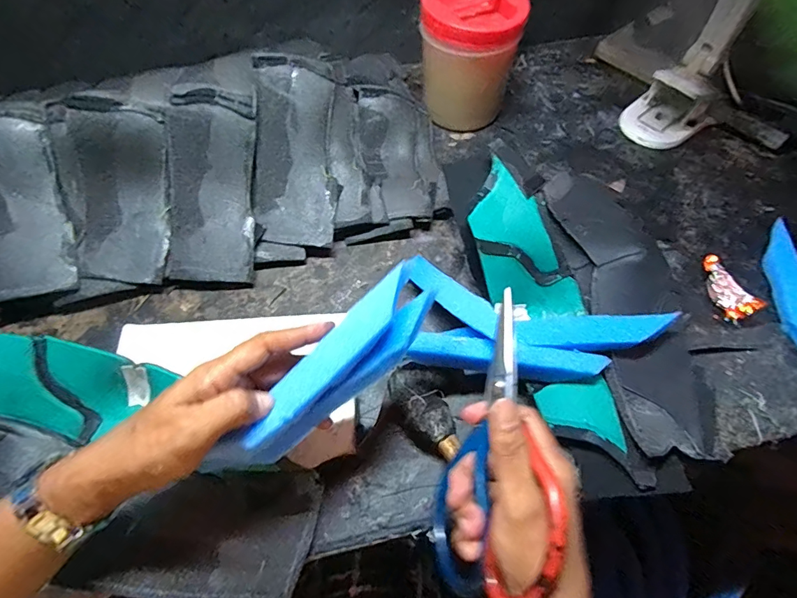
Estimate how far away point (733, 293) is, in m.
0.439
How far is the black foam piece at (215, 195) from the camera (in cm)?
45.8
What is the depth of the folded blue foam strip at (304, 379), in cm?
29.0
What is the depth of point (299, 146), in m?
0.461
